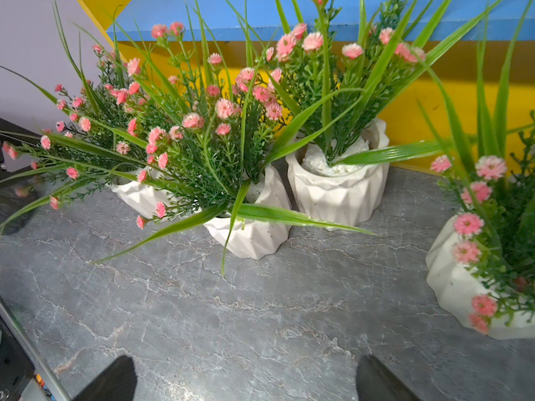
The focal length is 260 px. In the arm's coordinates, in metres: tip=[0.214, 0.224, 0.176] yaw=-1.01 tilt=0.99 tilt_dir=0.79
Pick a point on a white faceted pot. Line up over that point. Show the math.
White faceted pot: pixel (343, 198)
Where the gripper would land: (307, 373)
Gap right in the image ≈ 0.053 m
Gap up in the image ≈ 0.124 m
Image right, in the arm's axes = (cos(yaw), sin(yaw)) = (cos(-1.01), sin(-1.01)) = (0.532, -0.847)
Image up, in the arm's axes = (-sin(yaw), cos(yaw)) = (0.847, 0.532)
Move = gap right · image right + gap up · image up = 0.053 · (0.532, -0.847) + 0.124 · (0.847, 0.532) = (0.133, 0.021) m
Goal = tip + move = (0.214, 0.224) + (0.133, 0.021) = (0.347, 0.245) m
Length of the move = √(0.133² + 0.021²) = 0.135 m
Lined up already (within 0.02 m)? 0.135 ≥ 0.02, so no
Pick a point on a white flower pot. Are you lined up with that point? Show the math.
White flower pot: pixel (454, 286)
Where the gripper would land: (307, 373)
Gap right in the image ≈ 0.115 m
Gap up in the image ≈ 0.051 m
Image right, in the arm's axes = (cos(yaw), sin(yaw)) = (cos(-1.01), sin(-1.01)) = (0.532, -0.847)
Image up, in the arm's axes = (-sin(yaw), cos(yaw)) = (0.847, 0.532)
Move = gap right · image right + gap up · image up = 0.115 · (0.532, -0.847) + 0.051 · (0.847, 0.532) = (0.104, -0.070) m
Goal = tip + move = (0.214, 0.224) + (0.104, -0.070) = (0.318, 0.154) m
Length of the move = √(0.104² + (-0.070)²) = 0.125 m
Lined up (within 0.02 m)? 0.125 ≥ 0.02, so no
